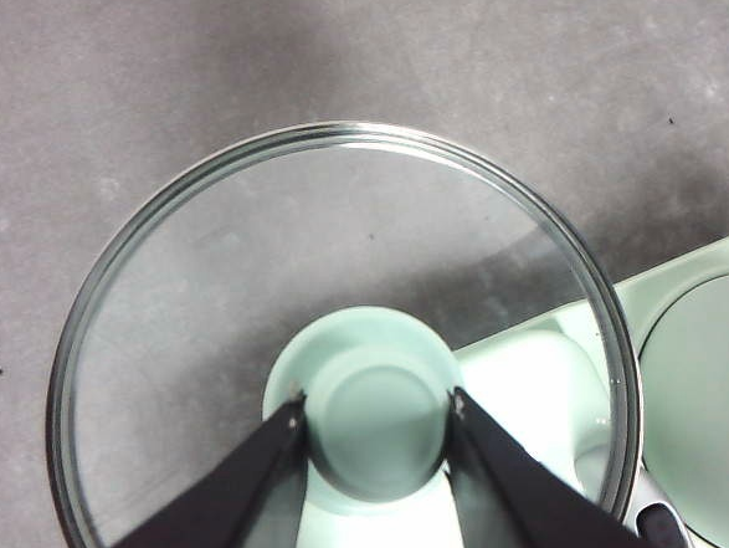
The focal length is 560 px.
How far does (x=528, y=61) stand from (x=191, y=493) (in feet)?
1.25

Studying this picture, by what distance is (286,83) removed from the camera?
37.9 centimetres

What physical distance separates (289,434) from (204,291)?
0.883ft

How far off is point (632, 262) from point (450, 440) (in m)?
0.31

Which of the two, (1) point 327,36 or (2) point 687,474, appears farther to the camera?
(1) point 327,36

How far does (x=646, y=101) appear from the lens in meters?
0.39

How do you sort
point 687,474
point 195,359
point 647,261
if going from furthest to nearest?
1. point 647,261
2. point 195,359
3. point 687,474

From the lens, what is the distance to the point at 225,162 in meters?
0.16

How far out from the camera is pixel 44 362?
0.34m

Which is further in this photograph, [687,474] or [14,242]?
[14,242]

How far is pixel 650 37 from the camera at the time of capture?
0.40m

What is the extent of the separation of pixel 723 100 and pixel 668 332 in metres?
0.20

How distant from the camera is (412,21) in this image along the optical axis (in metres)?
0.39

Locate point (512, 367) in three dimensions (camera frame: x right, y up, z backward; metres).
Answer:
(0.071, -0.045, -0.270)

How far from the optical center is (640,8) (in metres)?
0.40

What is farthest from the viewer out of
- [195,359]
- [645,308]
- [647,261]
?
[647,261]

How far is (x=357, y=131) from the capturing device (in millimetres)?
168

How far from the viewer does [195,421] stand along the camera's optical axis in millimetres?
343

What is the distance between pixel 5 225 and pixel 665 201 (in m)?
0.42

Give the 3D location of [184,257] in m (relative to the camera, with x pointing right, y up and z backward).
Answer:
(-0.113, 0.010, -0.357)

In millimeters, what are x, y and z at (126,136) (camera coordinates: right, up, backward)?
(-152, 88, -366)

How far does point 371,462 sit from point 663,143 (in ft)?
1.20

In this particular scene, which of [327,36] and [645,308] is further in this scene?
[327,36]
